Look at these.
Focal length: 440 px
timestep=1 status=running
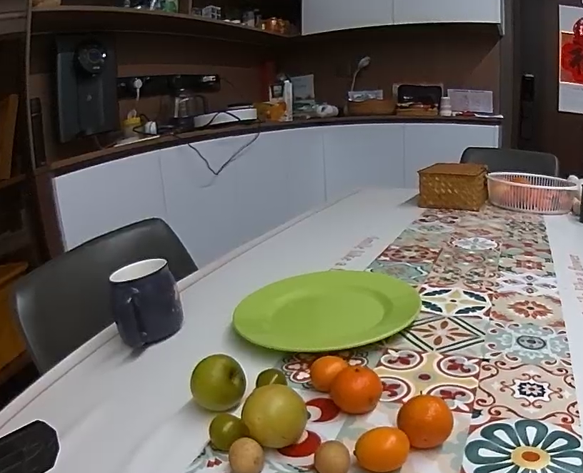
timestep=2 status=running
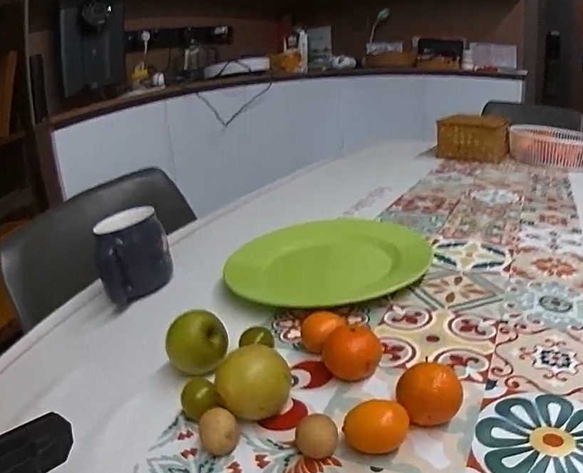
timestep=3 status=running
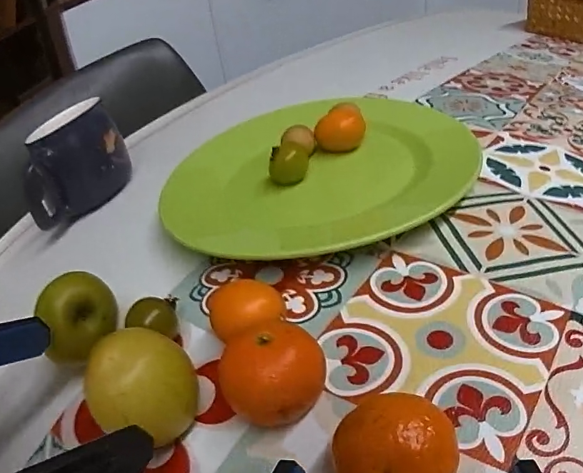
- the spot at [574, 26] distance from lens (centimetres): 63
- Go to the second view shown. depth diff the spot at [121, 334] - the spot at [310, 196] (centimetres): -36
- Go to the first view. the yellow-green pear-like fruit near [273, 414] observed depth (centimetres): 29
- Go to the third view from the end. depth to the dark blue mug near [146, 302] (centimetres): 50
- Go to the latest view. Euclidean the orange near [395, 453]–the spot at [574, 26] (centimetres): 84
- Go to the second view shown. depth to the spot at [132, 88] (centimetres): 154
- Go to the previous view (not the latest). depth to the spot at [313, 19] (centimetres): 244
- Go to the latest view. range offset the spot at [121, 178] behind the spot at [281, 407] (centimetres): 23
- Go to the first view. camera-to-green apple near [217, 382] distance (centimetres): 35
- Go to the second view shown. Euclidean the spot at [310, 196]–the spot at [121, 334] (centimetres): 45
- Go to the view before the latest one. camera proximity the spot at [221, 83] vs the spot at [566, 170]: spot at [566, 170]
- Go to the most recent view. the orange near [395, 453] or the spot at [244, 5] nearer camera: orange near [395, 453]
